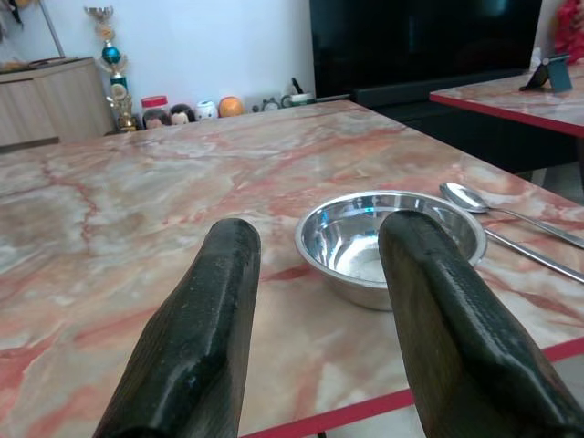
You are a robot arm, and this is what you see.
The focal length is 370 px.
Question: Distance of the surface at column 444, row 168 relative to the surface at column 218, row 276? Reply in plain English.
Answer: A string stretched from the surface at column 218, row 276 to the surface at column 444, row 168 would measure 0.520 m.

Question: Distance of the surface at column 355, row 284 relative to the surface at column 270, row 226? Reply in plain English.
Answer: A string stretched from the surface at column 270, row 226 to the surface at column 355, row 284 would measure 0.189 m.

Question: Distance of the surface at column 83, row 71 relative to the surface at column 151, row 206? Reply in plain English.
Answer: A string stretched from the surface at column 151, row 206 to the surface at column 83, row 71 would measure 1.040 m.

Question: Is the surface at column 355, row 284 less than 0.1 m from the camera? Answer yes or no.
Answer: no

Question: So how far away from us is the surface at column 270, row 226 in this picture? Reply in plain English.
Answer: The surface at column 270, row 226 is at a depth of 0.427 m.

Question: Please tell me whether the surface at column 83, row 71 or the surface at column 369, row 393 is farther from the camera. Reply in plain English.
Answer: For the surface at column 83, row 71 versus the surface at column 369, row 393, the deeper object is the surface at column 83, row 71.

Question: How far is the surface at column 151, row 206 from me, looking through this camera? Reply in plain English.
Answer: The surface at column 151, row 206 appears at a camera distance of 0.514 m.

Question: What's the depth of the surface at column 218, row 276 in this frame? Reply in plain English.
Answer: The picture puts the surface at column 218, row 276 at a depth of 0.071 m.

